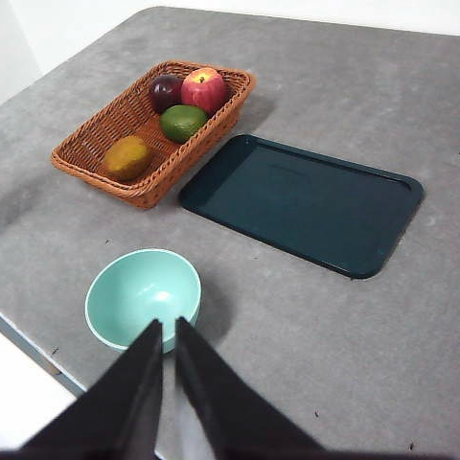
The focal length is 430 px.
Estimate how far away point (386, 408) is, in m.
0.367
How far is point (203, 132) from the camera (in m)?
0.583
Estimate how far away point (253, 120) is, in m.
0.678
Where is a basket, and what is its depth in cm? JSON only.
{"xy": [154, 129], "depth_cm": 70.0}
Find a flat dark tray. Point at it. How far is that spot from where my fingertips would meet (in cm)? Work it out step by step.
Where the fingertips would meet: pixel (170, 332), depth: about 12.3 cm
Flat dark tray: pixel (302, 202), depth: about 53.8 cm
Ahead = object depth - fingertip depth = 53.8 - 12.3 = 41.5 cm
Right of the fingertips: about 16.7 cm
Down from the fingertips: about -6.2 cm
Total distance = sqrt(ahead^2 + right^2 + down^2) = sqrt(41.5^2 + 16.7^2 + (-6.2)^2) = 45.2 cm
